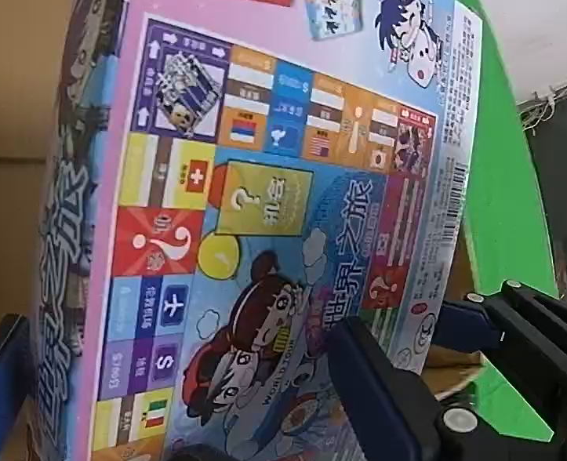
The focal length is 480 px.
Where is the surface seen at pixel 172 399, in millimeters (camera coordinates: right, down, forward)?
(-22, 36, 95)

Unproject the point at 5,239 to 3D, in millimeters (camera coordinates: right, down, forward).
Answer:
(-139, 7, 215)

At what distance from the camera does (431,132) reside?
13.5 cm

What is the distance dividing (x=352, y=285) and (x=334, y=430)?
0.05 m

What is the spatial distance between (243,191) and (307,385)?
0.189 feet

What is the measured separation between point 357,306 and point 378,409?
3.8 cm

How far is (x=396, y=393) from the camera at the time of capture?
3.63 inches

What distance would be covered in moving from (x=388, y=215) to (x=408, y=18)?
5.4 centimetres

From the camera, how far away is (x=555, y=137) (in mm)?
2184

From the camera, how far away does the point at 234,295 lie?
9.9 cm

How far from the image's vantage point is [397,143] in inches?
4.93

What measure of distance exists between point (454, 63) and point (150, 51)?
4.02 inches

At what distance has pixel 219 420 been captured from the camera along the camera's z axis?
0.346ft

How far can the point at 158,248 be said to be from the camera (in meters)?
0.09

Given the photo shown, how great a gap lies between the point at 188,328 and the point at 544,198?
2627mm

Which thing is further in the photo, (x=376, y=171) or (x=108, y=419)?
(x=376, y=171)

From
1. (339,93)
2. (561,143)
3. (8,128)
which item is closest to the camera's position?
(339,93)

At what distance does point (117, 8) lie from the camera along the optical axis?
6.9 cm

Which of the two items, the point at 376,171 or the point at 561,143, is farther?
the point at 561,143

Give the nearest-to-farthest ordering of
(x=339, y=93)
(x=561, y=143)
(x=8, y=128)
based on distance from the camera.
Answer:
1. (x=339, y=93)
2. (x=8, y=128)
3. (x=561, y=143)

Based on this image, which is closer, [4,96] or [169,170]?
[169,170]

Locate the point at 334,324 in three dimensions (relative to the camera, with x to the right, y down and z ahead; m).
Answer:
(0.014, 0.024, 0.123)

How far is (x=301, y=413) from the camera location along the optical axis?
0.12m
